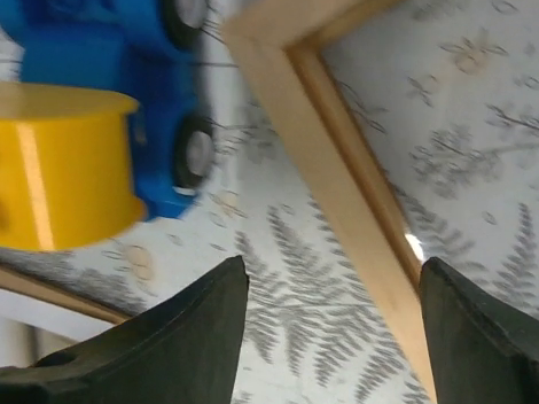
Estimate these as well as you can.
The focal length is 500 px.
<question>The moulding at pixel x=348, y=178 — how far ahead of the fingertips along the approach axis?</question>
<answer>About 23 mm</answer>
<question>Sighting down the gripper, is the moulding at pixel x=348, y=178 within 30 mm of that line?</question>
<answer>Yep</answer>
